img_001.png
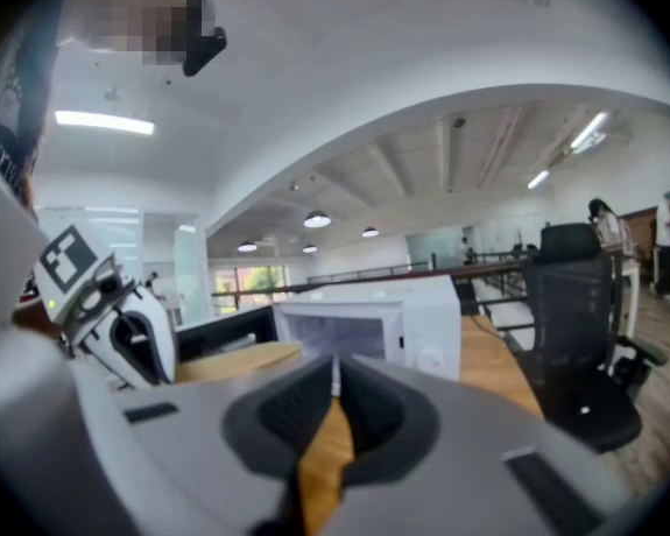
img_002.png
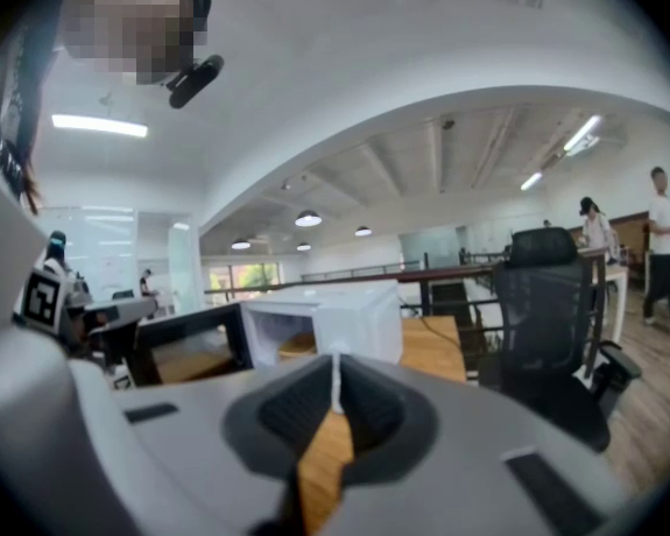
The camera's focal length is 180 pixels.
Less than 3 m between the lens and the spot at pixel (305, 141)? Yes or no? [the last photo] yes
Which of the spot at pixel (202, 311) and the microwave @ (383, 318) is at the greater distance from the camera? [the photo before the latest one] the spot at pixel (202, 311)
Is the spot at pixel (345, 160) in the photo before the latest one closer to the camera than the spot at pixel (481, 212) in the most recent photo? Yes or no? yes
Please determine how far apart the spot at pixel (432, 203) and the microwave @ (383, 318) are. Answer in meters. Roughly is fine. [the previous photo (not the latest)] around 6.7 m
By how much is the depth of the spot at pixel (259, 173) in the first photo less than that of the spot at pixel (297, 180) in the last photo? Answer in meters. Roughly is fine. 2.5 m
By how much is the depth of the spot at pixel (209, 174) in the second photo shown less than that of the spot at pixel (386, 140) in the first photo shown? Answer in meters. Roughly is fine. 0.7 m
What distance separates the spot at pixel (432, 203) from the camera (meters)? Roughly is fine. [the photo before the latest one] around 5.6 m
